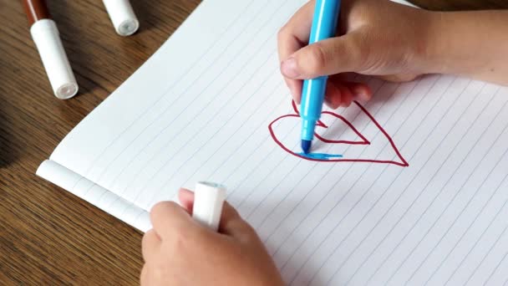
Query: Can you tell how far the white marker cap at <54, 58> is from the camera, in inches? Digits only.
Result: 16.8
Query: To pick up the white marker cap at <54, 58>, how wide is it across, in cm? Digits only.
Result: 1.2
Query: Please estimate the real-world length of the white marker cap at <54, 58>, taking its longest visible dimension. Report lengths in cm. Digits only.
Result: 3.9
